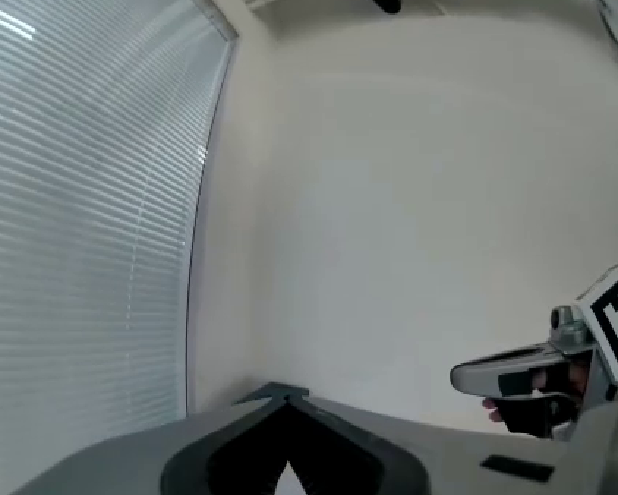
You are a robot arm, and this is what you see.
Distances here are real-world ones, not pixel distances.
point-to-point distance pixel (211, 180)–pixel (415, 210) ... 25.1 inches
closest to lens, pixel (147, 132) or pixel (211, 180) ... Pixel (147, 132)
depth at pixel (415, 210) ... 27.3 inches
